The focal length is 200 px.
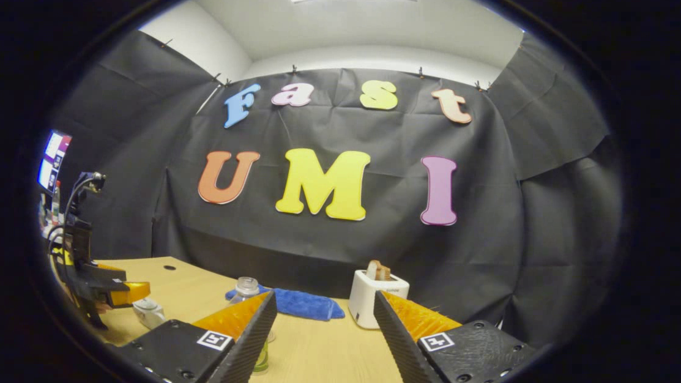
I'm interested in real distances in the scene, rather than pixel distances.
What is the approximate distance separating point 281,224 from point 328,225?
188 millimetres

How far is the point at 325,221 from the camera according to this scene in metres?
0.726

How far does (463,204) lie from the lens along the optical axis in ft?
2.171

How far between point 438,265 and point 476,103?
1062 mm

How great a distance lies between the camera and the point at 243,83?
4.005ft

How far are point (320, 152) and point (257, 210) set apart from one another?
0.394m

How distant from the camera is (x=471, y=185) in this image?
68.3 cm

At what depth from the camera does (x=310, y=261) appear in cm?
67.4

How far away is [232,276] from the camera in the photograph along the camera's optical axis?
0.688 meters

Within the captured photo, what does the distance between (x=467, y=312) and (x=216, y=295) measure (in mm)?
950

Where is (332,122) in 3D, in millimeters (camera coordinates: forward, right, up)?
(914, -35, 390)

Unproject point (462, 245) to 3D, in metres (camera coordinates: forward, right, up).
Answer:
(0.619, 0.473, -0.219)

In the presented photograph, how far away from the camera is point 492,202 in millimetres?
645

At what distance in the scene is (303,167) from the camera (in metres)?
0.821

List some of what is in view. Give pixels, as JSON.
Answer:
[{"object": "teapot", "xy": [148, 312]}, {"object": "bottle", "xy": [248, 288]}]

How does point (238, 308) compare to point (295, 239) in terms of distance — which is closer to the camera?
point (238, 308)

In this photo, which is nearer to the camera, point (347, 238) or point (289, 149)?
point (347, 238)
